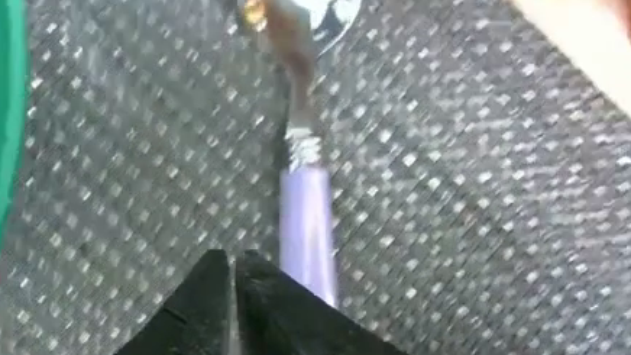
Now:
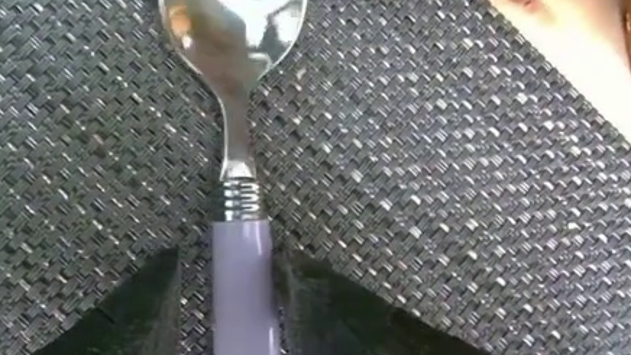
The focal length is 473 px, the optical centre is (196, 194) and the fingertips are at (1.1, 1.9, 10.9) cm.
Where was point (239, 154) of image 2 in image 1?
[301, 119]
